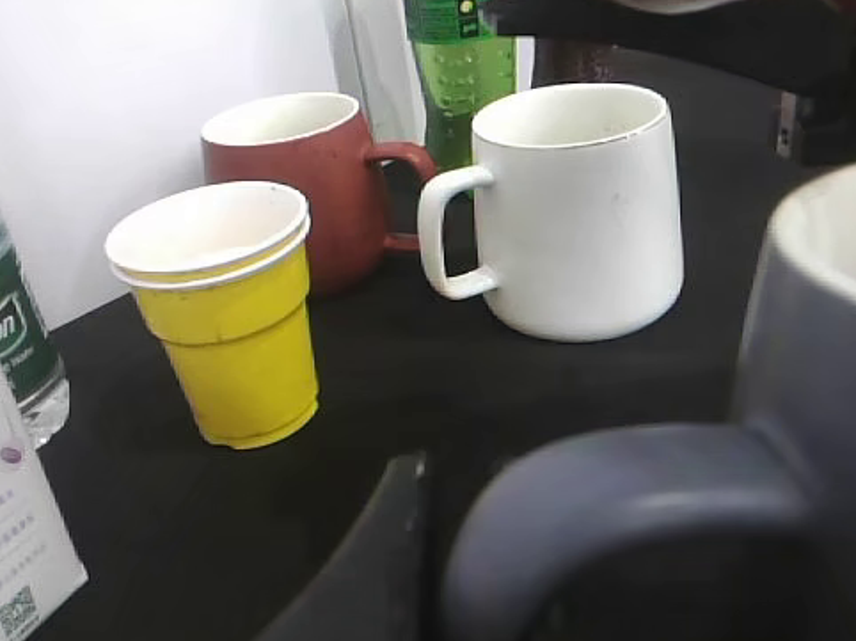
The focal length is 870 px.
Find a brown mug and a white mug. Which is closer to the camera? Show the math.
Brown mug: pixel (299, 174), depth ≈ 39.4 cm
White mug: pixel (572, 213), depth ≈ 33.3 cm
Compare the depths: 33.3 < 39.4
Closer: white mug
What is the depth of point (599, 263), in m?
0.341
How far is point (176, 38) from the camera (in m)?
0.460
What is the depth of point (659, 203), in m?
0.348
